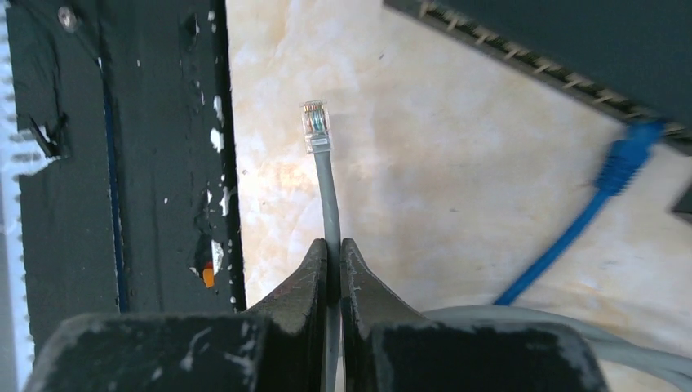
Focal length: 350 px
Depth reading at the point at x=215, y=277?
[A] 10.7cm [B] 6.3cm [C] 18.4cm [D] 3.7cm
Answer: C
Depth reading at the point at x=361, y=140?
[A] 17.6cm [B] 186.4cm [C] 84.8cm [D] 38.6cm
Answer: A
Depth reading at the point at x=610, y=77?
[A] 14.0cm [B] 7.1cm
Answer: A
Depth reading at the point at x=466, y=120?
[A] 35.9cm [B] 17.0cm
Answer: B
